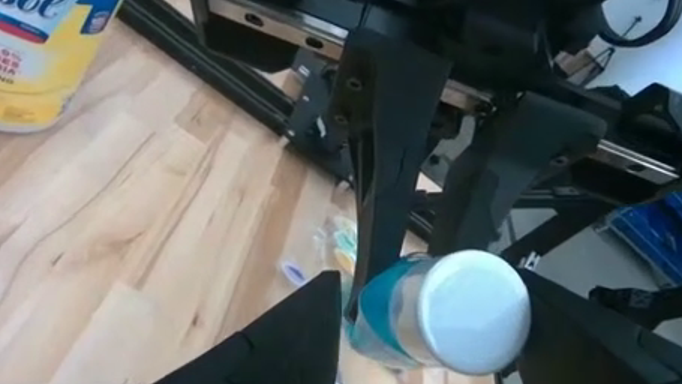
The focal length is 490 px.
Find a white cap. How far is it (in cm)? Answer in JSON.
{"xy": [475, 302], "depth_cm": 8.9}
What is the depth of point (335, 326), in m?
0.09
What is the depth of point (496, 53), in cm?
15.1
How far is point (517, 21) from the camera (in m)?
0.15
